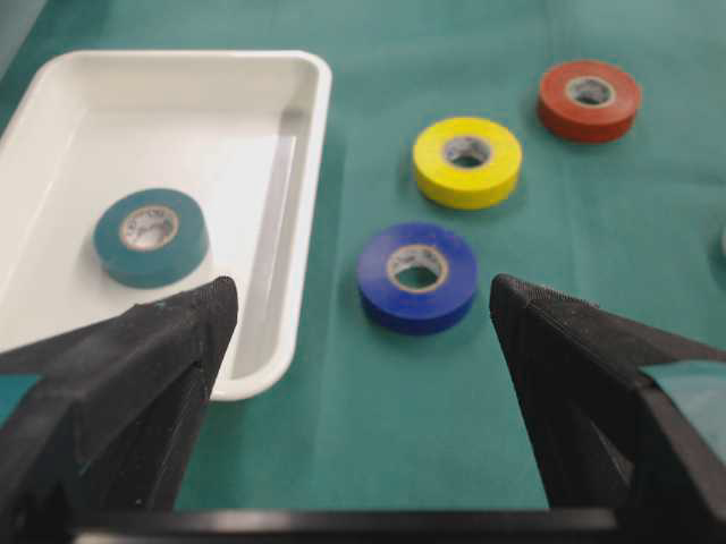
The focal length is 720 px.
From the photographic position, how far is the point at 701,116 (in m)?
0.545

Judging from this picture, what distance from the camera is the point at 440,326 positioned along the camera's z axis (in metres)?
0.431

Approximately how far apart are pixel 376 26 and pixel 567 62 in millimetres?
171

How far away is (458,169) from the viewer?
49.4 centimetres

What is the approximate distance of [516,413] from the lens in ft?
1.316

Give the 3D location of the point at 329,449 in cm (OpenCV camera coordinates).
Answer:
(-1.3, 10.0, 39.2)

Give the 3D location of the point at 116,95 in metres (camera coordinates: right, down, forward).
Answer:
(-0.188, -0.136, 0.572)

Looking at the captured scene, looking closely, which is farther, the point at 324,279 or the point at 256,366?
the point at 324,279

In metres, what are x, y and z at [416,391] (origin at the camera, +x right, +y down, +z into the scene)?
(0.037, 0.072, 0.412)

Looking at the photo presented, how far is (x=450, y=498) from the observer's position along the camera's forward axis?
1.225ft

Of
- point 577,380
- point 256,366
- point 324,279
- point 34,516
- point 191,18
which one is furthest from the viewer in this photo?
point 191,18

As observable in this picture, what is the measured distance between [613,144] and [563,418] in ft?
1.445

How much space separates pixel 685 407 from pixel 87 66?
0.555 metres

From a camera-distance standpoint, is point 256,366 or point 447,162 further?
point 447,162

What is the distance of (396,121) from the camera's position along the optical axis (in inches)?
21.89

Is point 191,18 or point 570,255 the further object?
point 191,18

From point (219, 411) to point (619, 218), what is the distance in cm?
29.1

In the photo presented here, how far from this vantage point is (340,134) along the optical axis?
0.550 meters

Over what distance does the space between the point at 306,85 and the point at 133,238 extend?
0.177m

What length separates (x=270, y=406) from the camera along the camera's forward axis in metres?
0.410

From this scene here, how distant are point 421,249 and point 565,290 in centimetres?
9.3

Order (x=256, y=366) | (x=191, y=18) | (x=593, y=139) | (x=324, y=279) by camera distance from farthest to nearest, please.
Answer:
(x=191, y=18), (x=593, y=139), (x=324, y=279), (x=256, y=366)

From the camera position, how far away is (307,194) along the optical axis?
0.458 metres
